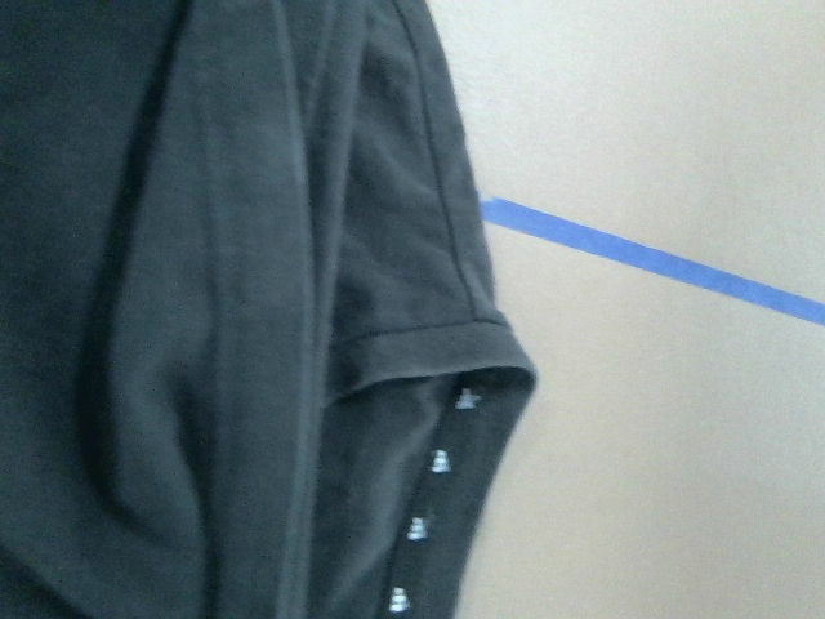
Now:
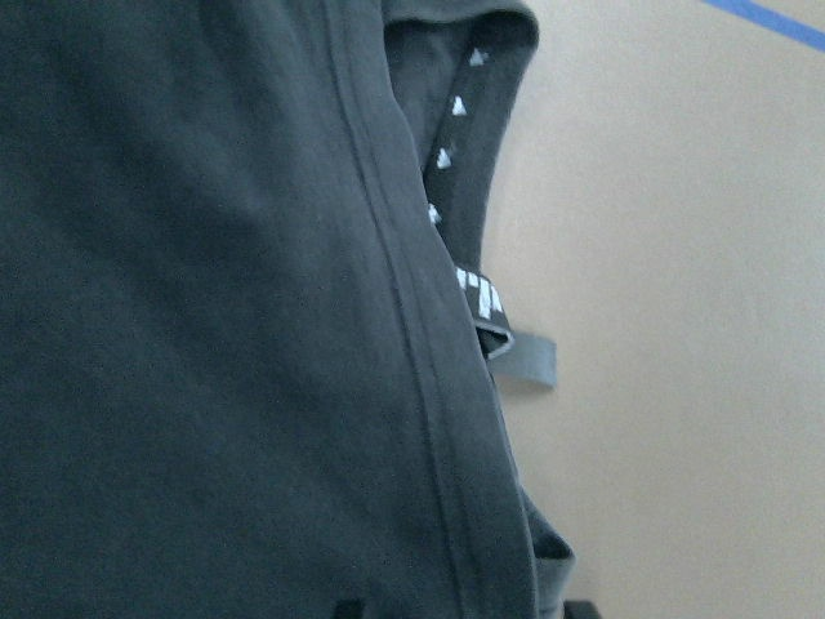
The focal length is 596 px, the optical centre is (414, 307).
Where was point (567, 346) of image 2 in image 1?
out of view
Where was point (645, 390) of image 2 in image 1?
out of view
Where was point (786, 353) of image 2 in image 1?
out of view
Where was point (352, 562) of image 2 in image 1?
out of view
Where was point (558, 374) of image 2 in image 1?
out of view
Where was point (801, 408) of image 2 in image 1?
out of view
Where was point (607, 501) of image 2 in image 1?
out of view
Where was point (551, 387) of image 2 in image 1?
out of view
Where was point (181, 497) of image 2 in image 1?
out of view
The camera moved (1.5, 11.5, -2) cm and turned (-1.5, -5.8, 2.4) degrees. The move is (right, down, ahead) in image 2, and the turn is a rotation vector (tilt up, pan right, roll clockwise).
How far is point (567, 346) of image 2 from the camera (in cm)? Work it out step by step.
Same point in image 1: out of view, so can't triangulate
Depth by eye ≈ 21.4 cm
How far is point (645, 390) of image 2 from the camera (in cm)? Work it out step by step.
Same point in image 1: out of view, so can't triangulate
Depth by eye ≈ 22.2 cm
